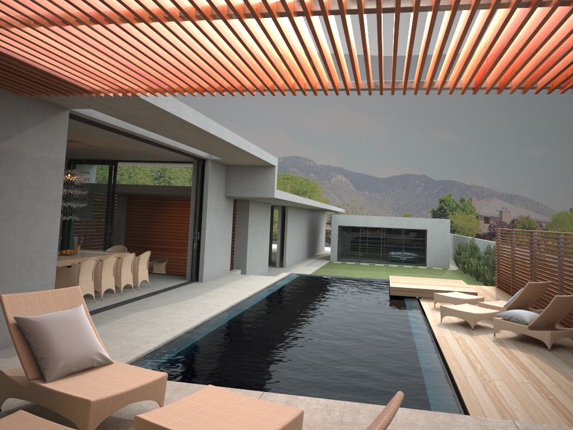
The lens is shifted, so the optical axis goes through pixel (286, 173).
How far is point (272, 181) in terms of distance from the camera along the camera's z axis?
14.4 metres

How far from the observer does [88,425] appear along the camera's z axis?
3130 mm

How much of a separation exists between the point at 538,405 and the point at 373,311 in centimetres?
494

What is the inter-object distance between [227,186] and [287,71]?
1014cm

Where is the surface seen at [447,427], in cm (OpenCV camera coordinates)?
(120, 189, 368)

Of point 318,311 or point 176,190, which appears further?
point 176,190

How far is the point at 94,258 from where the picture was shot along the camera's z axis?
367 inches

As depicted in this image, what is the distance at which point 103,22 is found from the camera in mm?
3430

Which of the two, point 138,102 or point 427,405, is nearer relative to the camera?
point 427,405

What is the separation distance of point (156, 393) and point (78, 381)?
1.85 feet

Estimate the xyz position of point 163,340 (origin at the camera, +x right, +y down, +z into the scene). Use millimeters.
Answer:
(-1729, 2352, 6960)

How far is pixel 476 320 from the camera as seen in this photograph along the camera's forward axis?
8.57 metres

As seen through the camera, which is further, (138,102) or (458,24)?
(138,102)

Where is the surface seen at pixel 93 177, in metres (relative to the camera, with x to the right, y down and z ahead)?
(-5.78, 0.13, 14.79)

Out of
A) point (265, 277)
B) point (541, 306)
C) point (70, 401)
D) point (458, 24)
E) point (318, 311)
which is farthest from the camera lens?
point (265, 277)

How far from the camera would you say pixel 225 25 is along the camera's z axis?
358 cm

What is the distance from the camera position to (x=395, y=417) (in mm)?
3822

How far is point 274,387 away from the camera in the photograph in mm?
5254

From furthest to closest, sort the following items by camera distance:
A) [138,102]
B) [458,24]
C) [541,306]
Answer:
[541,306] → [138,102] → [458,24]

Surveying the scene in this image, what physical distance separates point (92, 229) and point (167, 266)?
4025 mm

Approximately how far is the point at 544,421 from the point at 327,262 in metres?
23.7

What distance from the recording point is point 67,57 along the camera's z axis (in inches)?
169

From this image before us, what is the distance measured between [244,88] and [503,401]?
4.23 metres
